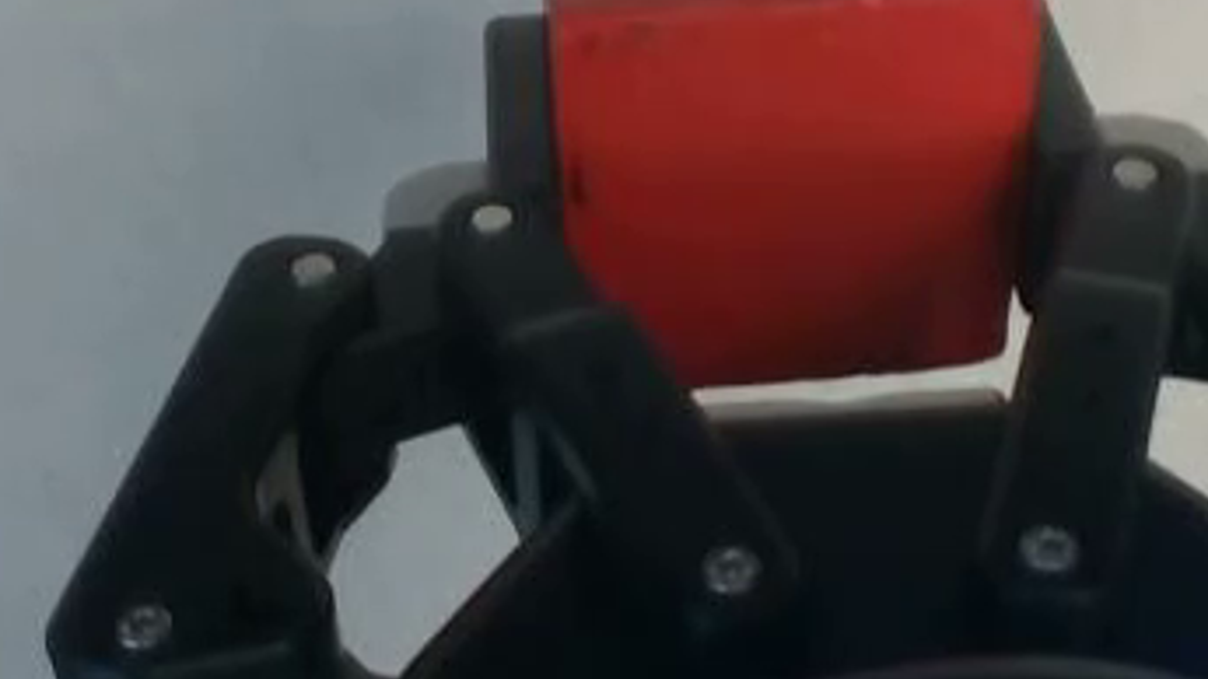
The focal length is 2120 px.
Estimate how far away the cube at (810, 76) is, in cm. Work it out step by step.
Actual size: about 4.2 cm
Endpoints: (555, 91), (1038, 63)
Apparent size = sqrt((1038 - 555)^2 + (91 - 63)^2) = 484 px
Depth = focal length * actual size / apparent size = 2120 * 4.2 / 484 = 18.4 cm
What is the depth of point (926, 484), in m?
0.151
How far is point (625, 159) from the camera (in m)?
0.192
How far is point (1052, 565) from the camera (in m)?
0.134
